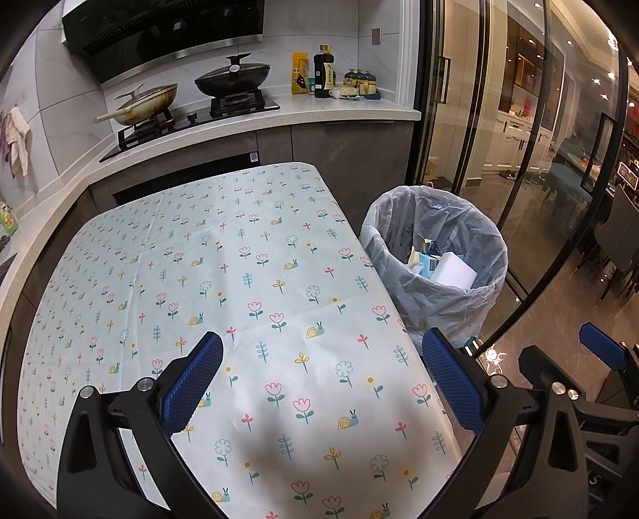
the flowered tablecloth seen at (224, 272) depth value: 303 mm.
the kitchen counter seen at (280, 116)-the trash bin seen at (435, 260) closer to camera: The trash bin.
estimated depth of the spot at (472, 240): 408 mm.
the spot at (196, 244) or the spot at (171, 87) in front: The spot at (196, 244).
